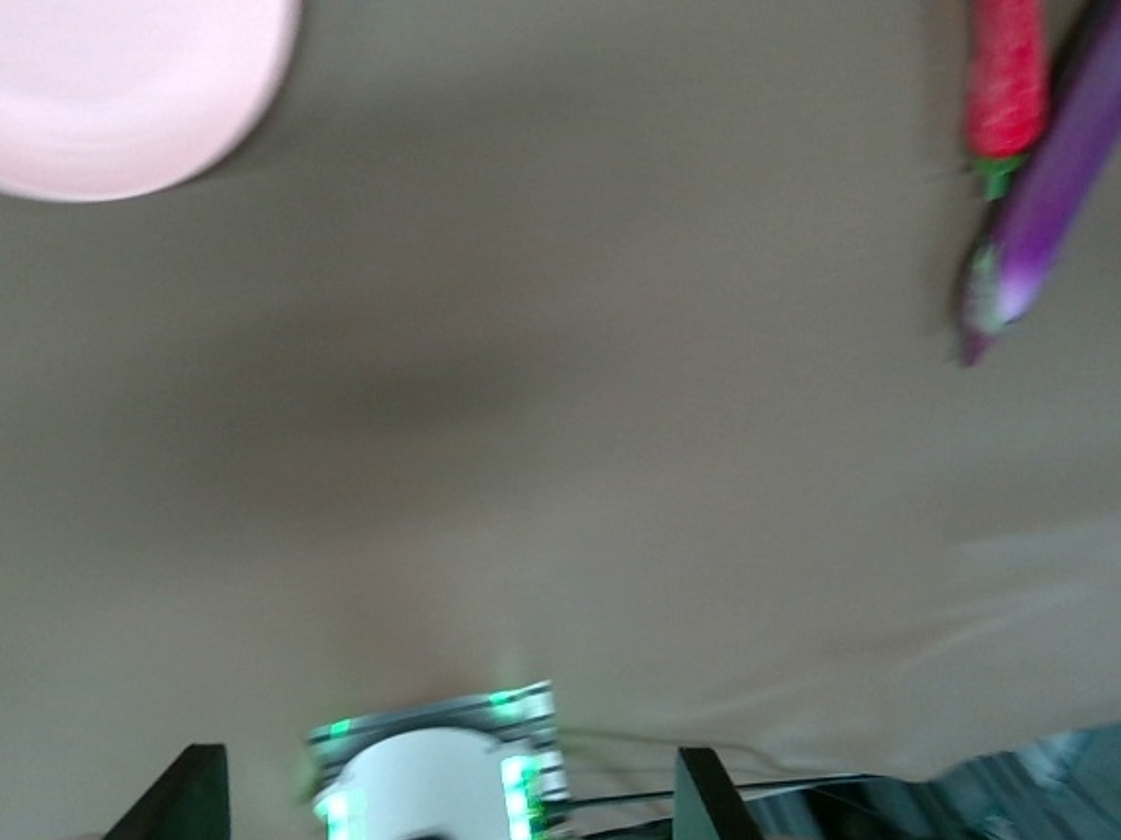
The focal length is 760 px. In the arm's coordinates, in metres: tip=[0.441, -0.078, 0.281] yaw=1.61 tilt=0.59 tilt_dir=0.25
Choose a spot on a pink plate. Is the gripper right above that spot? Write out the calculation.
Pink plate: at (38, 98)
Where the gripper would land: (397, 259)
Gap right in the image ≈ -0.141 m
Gap up in the image ≈ 0.086 m
Image right, in the arm's axes = (cos(yaw), sin(yaw)) = (cos(1.61), sin(1.61)) = (-0.039, 0.999)
Image up, in the arm's axes = (-sin(yaw), cos(yaw)) = (-0.999, -0.039)
Move = gap right × image right + gap up × image up = -0.141 × (-0.039, 0.999) + 0.086 × (-0.999, -0.039) = (-0.080, -0.144) m
Target = tip + move = (0.441, -0.078) + (-0.080, -0.144) = (0.361, -0.222) m
Distance to move = √((-0.080)² + (-0.144)²) = 0.165 m
Lined up (within 0.02 m)? 0.165 ≥ 0.02, so no
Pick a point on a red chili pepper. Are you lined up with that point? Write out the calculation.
Red chili pepper: at (1006, 116)
Where the gripper would land: (397, 259)
Gap right in the image ≈ 0.301 m
Gap up in the image ≈ 0.058 m
Image right, in the arm's axes = (cos(yaw), sin(yaw)) = (cos(1.61), sin(1.61)) = (-0.039, 0.999)
Image up, in the arm's axes = (-sin(yaw), cos(yaw)) = (-0.999, -0.039)
Move = gap right × image right + gap up × image up = 0.301 × (-0.039, 0.999) + 0.058 × (-0.999, -0.039) = (-0.070, 0.298) m
Target = tip + move = (0.441, -0.078) + (-0.070, 0.298) = (0.371, 0.220) m
Distance to move = √((-0.070)² + 0.298²) = 0.306 m
Lined up (within 0.02 m)? 0.306 ≥ 0.02, so no
